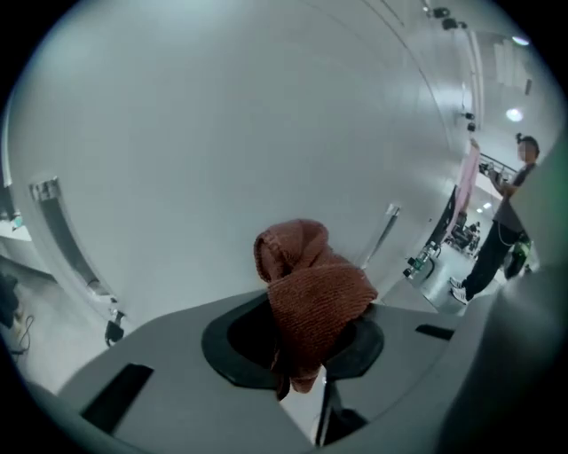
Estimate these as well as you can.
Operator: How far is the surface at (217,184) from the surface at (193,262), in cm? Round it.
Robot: 5 cm or so.
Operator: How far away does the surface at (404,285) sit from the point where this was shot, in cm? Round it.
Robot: Its depth is about 77 cm.
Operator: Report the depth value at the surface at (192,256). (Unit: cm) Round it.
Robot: Maybe 6 cm.
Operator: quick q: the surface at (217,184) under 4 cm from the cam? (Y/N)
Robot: N
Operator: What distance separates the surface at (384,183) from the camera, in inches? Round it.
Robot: Depth: 4 in.
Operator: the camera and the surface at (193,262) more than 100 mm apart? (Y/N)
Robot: N
